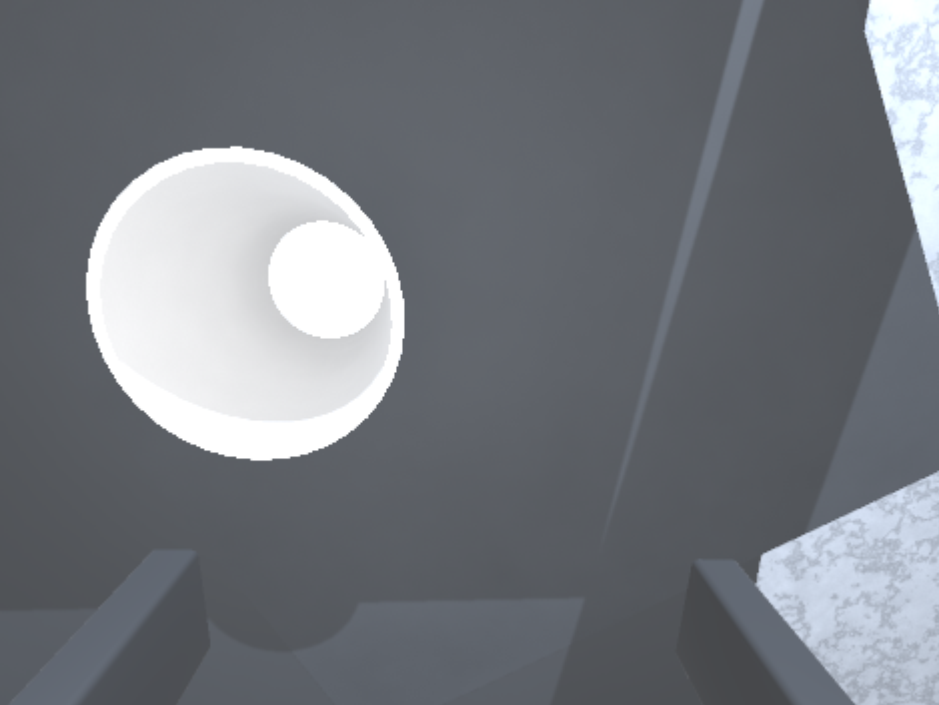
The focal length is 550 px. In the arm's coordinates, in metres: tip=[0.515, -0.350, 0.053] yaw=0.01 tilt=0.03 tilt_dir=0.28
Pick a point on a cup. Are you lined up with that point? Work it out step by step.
Cup: pixel (245, 303)
Going straight down, the gripper lands at: (443, 393)
Offset right in the image ≈ -0.074 m
Offset up in the image ≈ 0.042 m
Image right, in the arm's axes = (cos(yaw), sin(yaw)) = (cos(0.01), sin(0.01)) = (1.000, 0.010)
Image up, in the arm's axes = (-sin(yaw), cos(yaw)) = (-0.010, 1.000)
Move = offset right · image right + offset up · image up = -0.074 · (1.000, 0.010) + 0.042 · (-0.010, 1.000) = (-0.074, 0.041) m
New position = tip + move = (0.515, -0.350) + (-0.074, 0.041) = (0.441, -0.309) m
Length of the move = √((-0.074)² + 0.041²) = 0.085 m
Lined up (within 0.02 m)? 0.085 ≥ 0.02, so no
